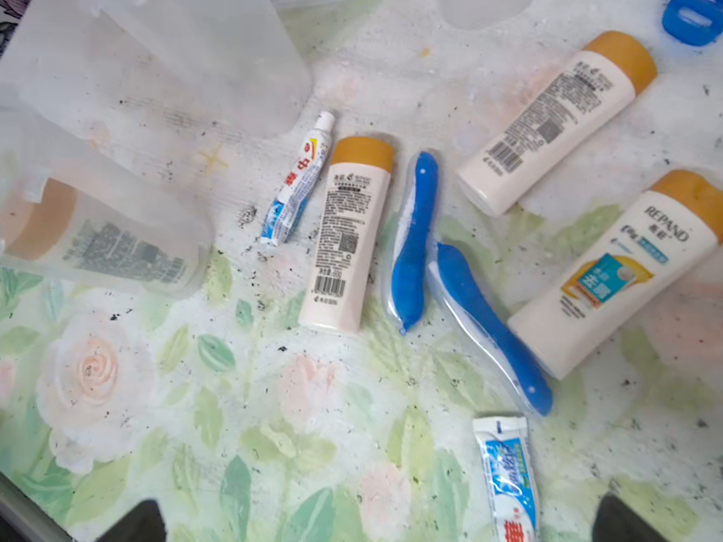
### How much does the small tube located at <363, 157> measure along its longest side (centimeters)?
Around 11.7 centimetres

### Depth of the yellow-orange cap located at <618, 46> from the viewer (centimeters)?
Around 24.2 centimetres

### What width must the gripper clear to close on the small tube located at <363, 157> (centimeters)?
Around 3.5 centimetres

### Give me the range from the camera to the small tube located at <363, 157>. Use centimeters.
Around 27.2 centimetres

